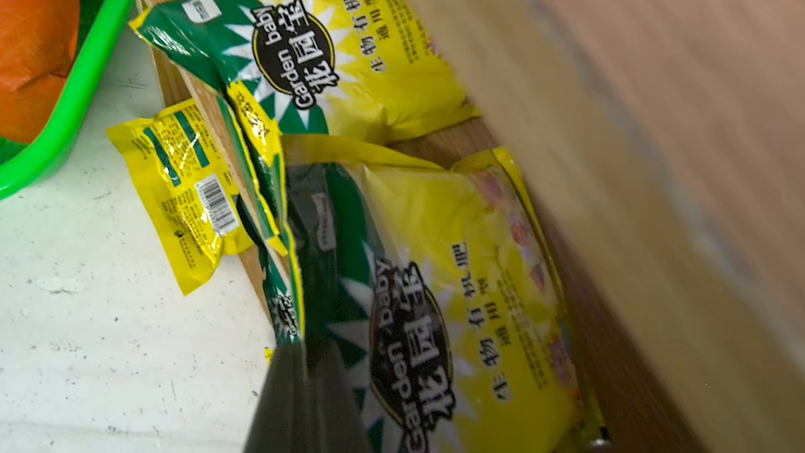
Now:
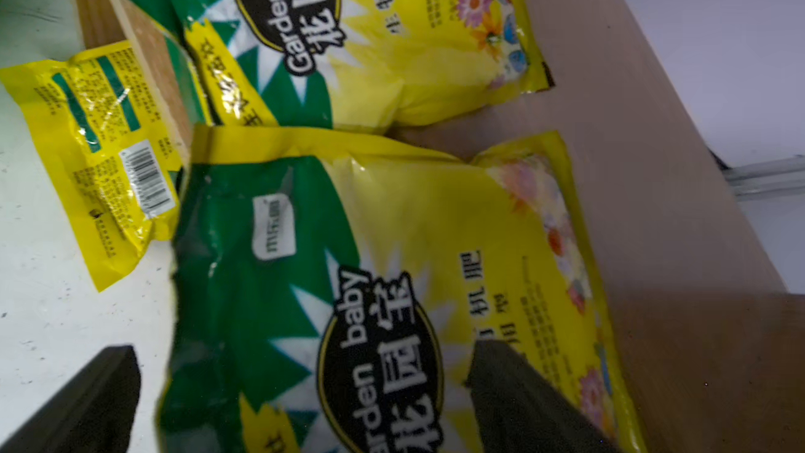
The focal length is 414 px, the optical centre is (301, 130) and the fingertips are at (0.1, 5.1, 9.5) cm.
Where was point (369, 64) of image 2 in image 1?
[355, 96]
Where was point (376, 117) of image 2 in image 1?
[363, 134]
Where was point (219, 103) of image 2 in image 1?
[250, 133]
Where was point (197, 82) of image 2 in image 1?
[235, 121]
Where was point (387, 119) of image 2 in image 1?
[376, 135]
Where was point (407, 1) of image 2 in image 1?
[387, 46]
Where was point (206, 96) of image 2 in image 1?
[241, 130]
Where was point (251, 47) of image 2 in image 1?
[269, 93]
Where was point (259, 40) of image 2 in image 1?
[275, 89]
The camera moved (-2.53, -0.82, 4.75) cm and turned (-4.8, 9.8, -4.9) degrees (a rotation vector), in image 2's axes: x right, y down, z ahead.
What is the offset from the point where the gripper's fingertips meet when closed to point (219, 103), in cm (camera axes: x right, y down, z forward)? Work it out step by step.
Match in image 1: (250, 133)
Lens distortion: small
With the camera's turn undone = (250, 133) rotated by (4.8, -9.8, 4.9) degrees = (177, 90)
Shift in x = 177 − 219 = -42 px
Pixels from centre = 177 − 301 = -124 px
Depth = (focal length × move right − pixels from centre × move ahead) ÷ shift = (414 × (-2.53) − (-124) × 4.75) ÷ (-42) = (-1047.42 − (-589)) ÷ (-42) = -458.42 ÷ (-42) = 10.9 cm
Right of the camera = (x − centre x) × depth ÷ focal length = (219 − 301) × 10.9 ÷ 414 = -2.2 cm
Down from the camera = (y − centre y) × depth ÷ focal length = (103 − 130) × 10.9 ÷ 414 = -0.7 cm
Offset = (right, down, depth) − fingertips = (-2.2, -0.7, 10.9) − (0.1, 5.1, 9.5) = (-2.3, -5.8, 1.4) cm
Between the fingers? no
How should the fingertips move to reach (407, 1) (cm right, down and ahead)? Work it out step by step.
Match in image 1: (387, 46)
Lens distortion: small
With the camera's turn undone = (387, 46) rotated by (4.8, -9.8, 4.9) degrees = (324, 16)
Shift in x = 324 − 407 = -83 px
Pixels from centre = 324 − 301 = 23 px
Depth = (focal length × move right − pixels from centre × move ahead) ÷ shift = (414 × (-2.53) − 23 × 4.75) ÷ (-83) = (-1047.42 − 109.25) ÷ (-83) = -1156.67 ÷ (-83) = 13.9 cm
Right of the camera ≈ 3.6 cm
Down from the camera ≈ -4.0 cm
Offset = (right, down, depth) − fingertips = (3.6, -4.0, 13.9) − (0.1, 5.1, 9.5) = (3.5, -9.1, 4.4) cm
Between the fingers? no
